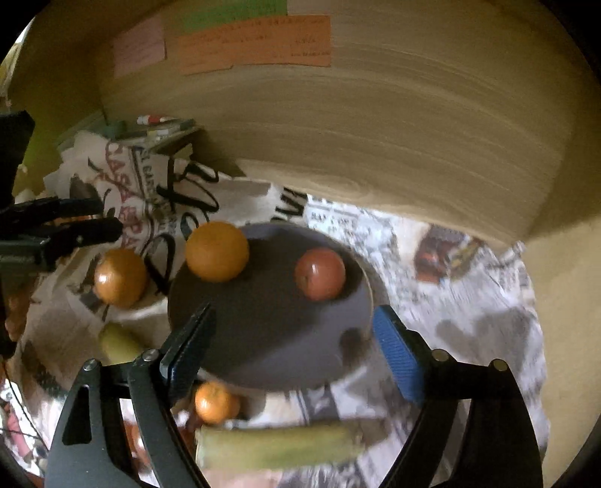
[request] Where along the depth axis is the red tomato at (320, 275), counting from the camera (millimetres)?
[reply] 199 millimetres.
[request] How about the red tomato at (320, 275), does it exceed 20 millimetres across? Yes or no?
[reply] Yes.
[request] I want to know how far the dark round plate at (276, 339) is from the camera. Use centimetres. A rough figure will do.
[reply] 19 centimetres.
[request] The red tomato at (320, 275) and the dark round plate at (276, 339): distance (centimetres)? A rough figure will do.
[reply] 7 centimetres.
